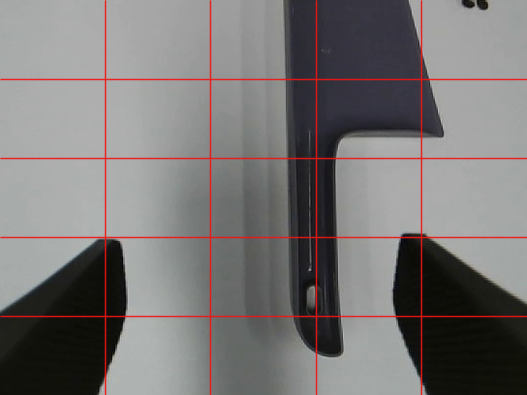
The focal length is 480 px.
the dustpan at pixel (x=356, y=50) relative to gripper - 0.079 meters to the right, 0.011 meters up, 0.262 meters forward
